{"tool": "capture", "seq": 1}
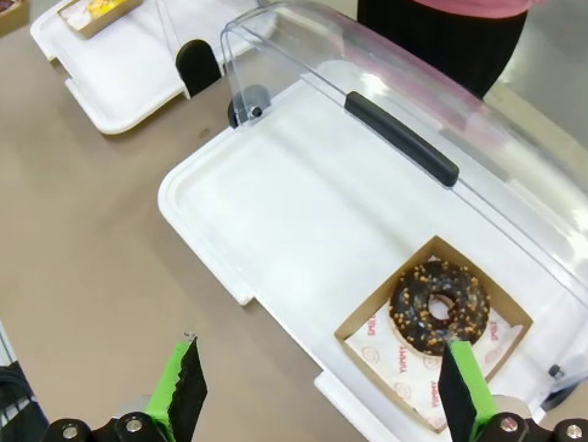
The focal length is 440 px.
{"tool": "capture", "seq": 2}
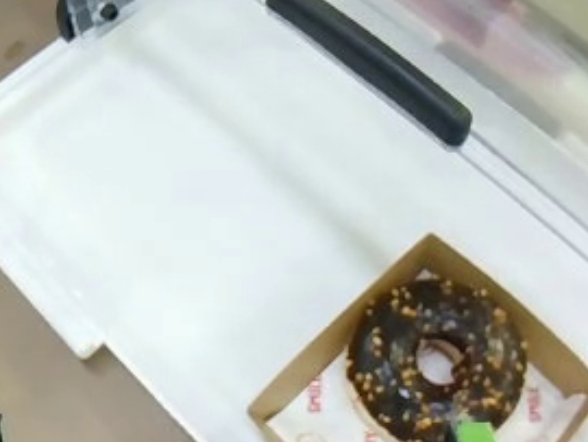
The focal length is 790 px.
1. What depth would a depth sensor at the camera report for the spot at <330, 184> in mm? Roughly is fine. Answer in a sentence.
In this image, the depth of the spot at <330, 184> is roughly 476 mm.
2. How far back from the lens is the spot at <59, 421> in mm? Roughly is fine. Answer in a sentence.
The camera is separated from the spot at <59, 421> by 409 mm.
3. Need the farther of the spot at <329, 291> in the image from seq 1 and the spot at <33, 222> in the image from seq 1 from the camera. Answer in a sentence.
Ranking the spot at <329, 291> in the image from seq 1 and the spot at <33, 222> in the image from seq 1 by depth, the farther comes out as the spot at <33, 222> in the image from seq 1.
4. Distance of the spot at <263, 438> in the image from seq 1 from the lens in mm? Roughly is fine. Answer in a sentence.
The camera sees the spot at <263, 438> in the image from seq 1 at a depth of 374 mm.
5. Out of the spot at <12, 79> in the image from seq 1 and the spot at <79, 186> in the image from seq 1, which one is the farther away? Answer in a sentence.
Ranking the spot at <12, 79> in the image from seq 1 and the spot at <79, 186> in the image from seq 1 by depth, the farther comes out as the spot at <12, 79> in the image from seq 1.
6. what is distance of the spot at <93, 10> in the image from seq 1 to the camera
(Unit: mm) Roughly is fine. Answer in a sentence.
From the lens, the spot at <93, 10> in the image from seq 1 is about 677 mm away.
